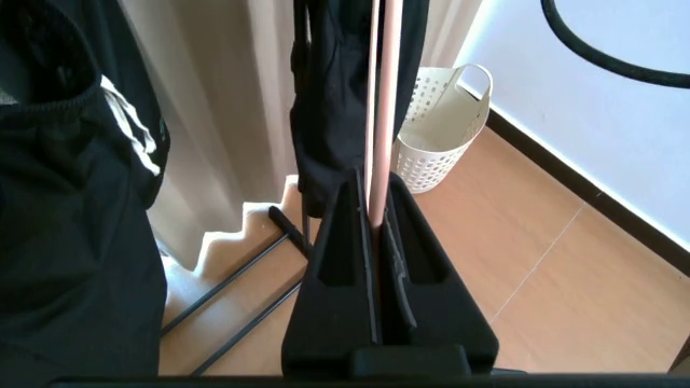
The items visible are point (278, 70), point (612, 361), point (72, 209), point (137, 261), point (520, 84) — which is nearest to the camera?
point (72, 209)

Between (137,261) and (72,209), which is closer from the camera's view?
(72,209)

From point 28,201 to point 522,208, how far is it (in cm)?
152.9

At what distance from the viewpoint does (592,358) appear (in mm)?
1146

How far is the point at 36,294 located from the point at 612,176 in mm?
1650

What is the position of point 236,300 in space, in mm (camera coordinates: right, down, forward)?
(-340, 346, 1142)

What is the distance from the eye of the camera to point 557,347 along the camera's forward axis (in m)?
1.158

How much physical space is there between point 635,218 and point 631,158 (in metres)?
0.254

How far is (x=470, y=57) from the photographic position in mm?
1499

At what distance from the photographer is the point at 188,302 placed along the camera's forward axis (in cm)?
112.2

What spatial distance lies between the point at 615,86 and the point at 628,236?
621 mm

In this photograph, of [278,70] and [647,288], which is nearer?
[278,70]

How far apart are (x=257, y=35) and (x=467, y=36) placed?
3.368 feet

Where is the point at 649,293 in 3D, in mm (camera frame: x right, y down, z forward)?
(1123, 366, 1269)

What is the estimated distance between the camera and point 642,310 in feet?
4.055

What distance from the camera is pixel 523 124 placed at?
1.480m

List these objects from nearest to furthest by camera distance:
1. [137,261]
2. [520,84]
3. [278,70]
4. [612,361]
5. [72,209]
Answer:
[72,209]
[137,261]
[278,70]
[612,361]
[520,84]

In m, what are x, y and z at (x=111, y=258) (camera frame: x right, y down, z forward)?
(-0.281, 0.079, 0.428)

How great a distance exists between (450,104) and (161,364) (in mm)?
1335

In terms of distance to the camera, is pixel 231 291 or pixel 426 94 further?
pixel 426 94

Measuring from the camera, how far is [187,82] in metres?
0.716

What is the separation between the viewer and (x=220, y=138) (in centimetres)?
94.2

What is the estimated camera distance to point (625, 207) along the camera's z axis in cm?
133.7
